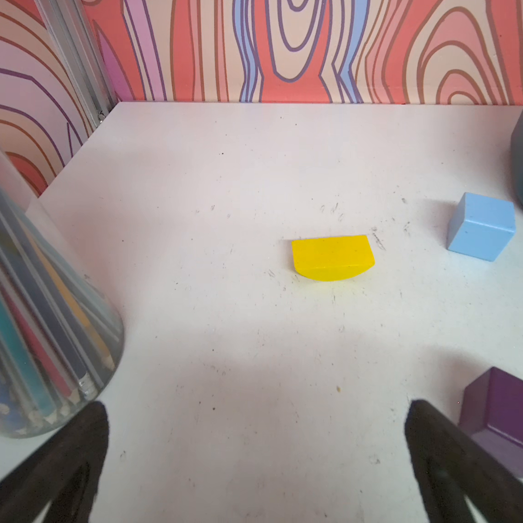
Along its own axes, the gripper should go toward the light blue cube at (482, 222) by 0.147 metres right and 0.010 metres up.
The off-center distance of the small dark-purple wooden cube at (513, 417) from the gripper centerline is 0.111 metres right.
The forward distance from the fingertips along the gripper's axis to the light blue cube at (482, 222) is 0.123 metres.
